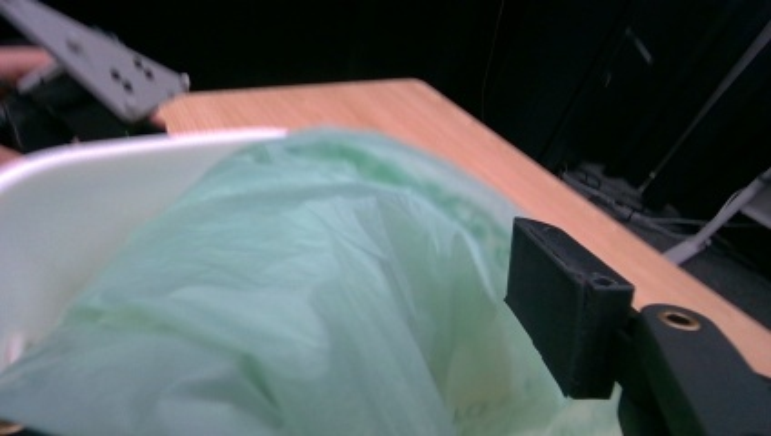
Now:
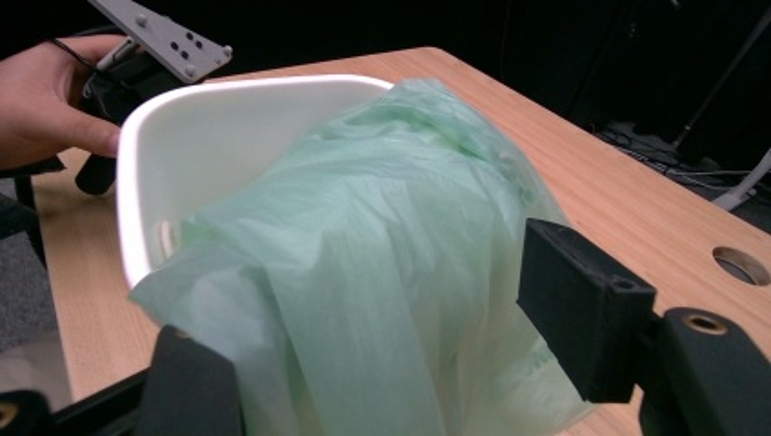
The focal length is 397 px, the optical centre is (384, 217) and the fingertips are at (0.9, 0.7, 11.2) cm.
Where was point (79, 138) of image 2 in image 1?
out of view
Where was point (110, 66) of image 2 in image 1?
[34, 87]
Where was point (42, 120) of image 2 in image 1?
out of view
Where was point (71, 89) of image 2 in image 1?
out of view
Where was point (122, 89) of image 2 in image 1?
[47, 118]
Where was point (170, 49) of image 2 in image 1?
[108, 79]
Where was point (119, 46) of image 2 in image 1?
[48, 63]
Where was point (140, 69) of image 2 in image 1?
[74, 95]
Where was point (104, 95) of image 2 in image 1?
[22, 123]
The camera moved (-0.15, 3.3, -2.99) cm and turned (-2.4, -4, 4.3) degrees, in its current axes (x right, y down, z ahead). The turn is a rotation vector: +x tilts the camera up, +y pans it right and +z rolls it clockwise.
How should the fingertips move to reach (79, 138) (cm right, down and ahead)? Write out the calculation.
In image 1: out of view, so can't triangulate
Estimated depth: about 23.8 cm
Right of the camera: about -18.6 cm
Down from the camera: about -4.8 cm
Offset = (right, down, depth) - fingertips = (-18.6, -4.8, 23.8) - (0.9, 0.7, 11.2) = (-19.5, -5.5, 12.6) cm
Would the fingertips close on that exact spot? no
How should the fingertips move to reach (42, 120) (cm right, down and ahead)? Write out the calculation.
In image 1: out of view, so can't triangulate
Estimated depth: about 23.2 cm
Right of the camera: about -20.2 cm
Down from the camera: about -5.7 cm
Offset = (right, down, depth) - fingertips = (-20.2, -5.7, 23.2) - (0.9, 0.7, 11.2) = (-21.1, -6.4, 12.0) cm
Would the fingertips close on that exact spot? no
